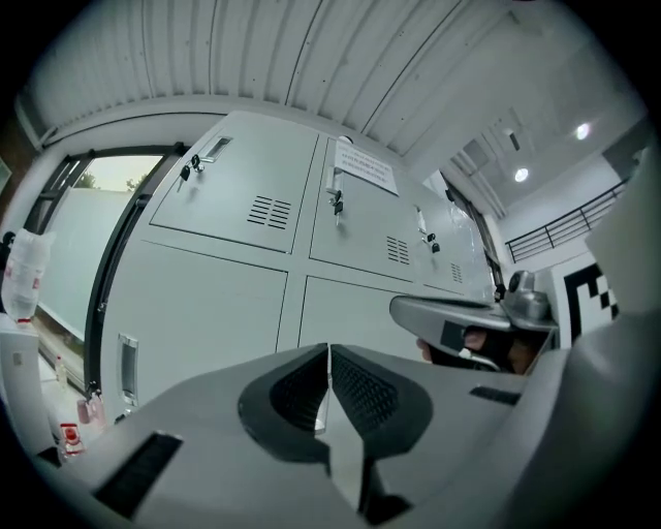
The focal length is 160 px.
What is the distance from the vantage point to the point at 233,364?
17.2 centimetres

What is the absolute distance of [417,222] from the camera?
1.430ft

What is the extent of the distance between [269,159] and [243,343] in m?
0.369

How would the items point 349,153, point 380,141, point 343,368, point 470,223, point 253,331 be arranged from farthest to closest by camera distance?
1. point 380,141
2. point 470,223
3. point 349,153
4. point 253,331
5. point 343,368

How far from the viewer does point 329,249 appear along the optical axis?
0.936ft

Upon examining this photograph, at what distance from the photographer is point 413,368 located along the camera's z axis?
69mm

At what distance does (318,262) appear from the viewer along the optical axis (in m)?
0.268

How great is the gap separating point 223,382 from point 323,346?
0.222 feet

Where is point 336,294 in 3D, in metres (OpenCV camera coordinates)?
(0.011, 0.049, 0.262)

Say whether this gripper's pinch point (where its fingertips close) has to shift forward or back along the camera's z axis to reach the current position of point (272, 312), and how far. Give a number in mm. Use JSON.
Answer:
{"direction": "forward", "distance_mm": 105}

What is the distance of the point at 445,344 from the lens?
9.1 cm

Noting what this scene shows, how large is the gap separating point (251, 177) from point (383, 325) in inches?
15.50

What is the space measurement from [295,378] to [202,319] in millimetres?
189

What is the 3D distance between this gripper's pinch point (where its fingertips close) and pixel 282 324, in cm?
13.4

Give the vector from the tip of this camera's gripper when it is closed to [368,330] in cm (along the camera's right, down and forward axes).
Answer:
(6.0, 6.1, 15.4)

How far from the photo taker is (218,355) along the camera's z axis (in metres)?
0.167

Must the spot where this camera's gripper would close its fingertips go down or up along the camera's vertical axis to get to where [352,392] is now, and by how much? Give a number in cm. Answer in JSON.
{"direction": "down", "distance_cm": 2.4}

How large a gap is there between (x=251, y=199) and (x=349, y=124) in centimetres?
154.2

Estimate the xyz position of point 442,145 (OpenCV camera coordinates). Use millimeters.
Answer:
(953, -1026, 950)

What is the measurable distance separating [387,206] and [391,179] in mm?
147

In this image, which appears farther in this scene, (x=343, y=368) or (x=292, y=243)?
(x=292, y=243)

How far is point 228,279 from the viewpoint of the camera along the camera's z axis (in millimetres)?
205

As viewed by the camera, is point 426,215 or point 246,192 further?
point 426,215

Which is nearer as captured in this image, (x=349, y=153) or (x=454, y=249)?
(x=349, y=153)

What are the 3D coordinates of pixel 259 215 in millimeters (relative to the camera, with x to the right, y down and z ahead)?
(-123, -89, 254)

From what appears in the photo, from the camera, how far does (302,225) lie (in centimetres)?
27.9

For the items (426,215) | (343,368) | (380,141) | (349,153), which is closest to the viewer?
(343,368)
